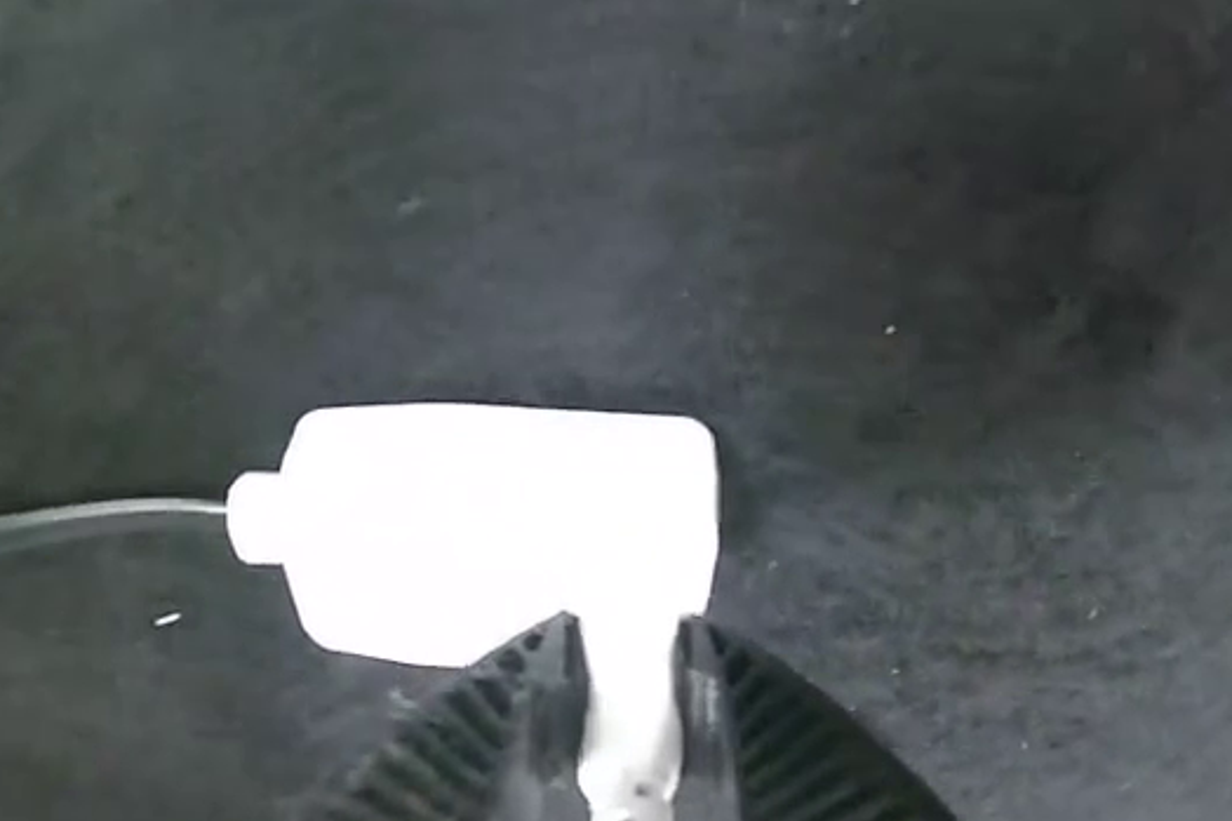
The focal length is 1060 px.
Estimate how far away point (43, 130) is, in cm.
10.2
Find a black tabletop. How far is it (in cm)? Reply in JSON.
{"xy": [1070, 311], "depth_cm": 12.0}
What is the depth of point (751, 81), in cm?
10.0
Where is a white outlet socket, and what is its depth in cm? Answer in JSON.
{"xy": [494, 525], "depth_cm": 13.1}
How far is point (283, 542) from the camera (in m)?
0.136
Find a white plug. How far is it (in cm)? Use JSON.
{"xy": [628, 782], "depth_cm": 12.1}
